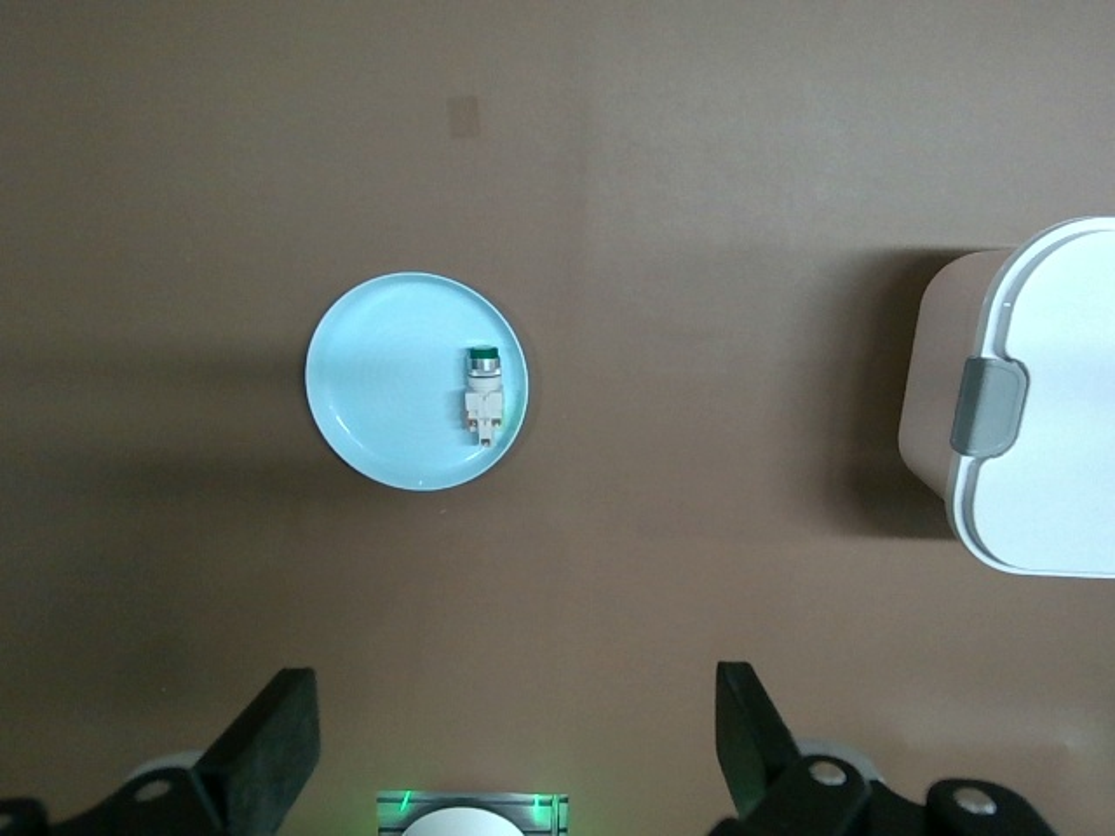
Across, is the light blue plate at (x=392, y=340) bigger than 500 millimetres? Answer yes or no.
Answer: No.
